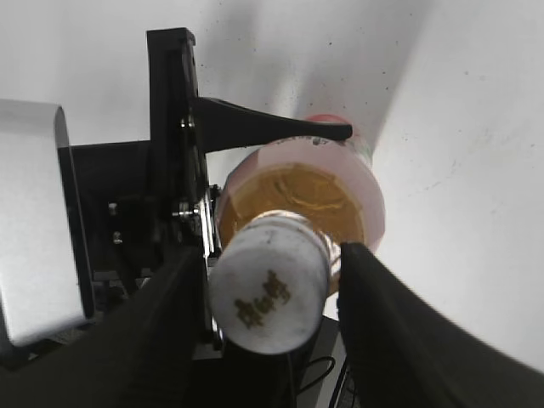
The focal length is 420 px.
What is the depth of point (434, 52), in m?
0.275
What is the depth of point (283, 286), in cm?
9.2
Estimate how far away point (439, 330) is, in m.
0.076
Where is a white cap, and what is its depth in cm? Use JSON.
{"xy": [269, 278], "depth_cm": 9.2}
